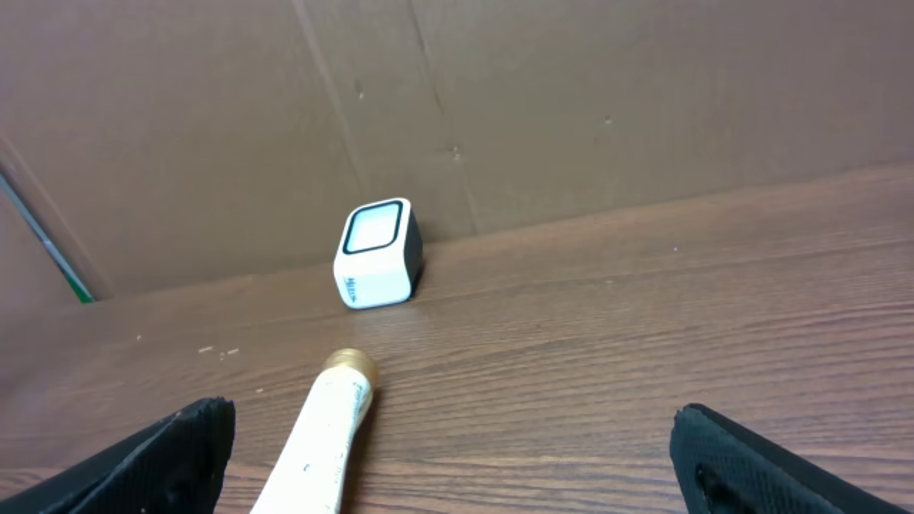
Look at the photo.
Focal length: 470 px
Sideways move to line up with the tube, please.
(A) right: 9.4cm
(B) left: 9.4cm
B

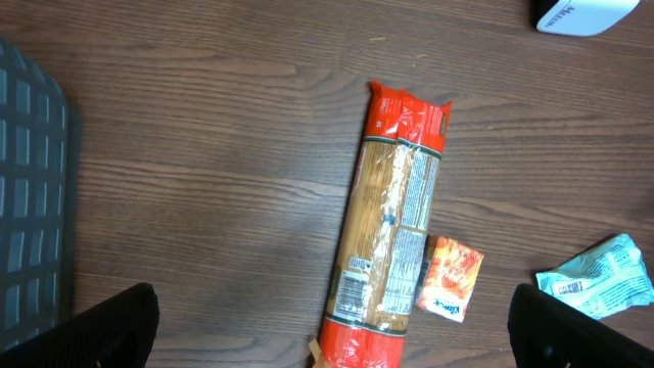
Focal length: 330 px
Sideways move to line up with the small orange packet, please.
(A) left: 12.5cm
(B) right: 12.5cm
B

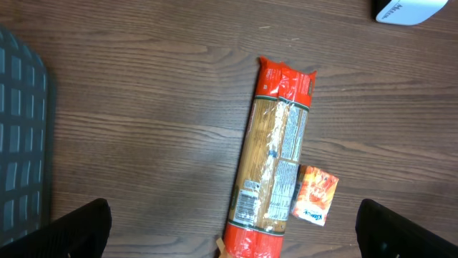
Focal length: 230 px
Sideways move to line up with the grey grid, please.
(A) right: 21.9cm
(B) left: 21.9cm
B

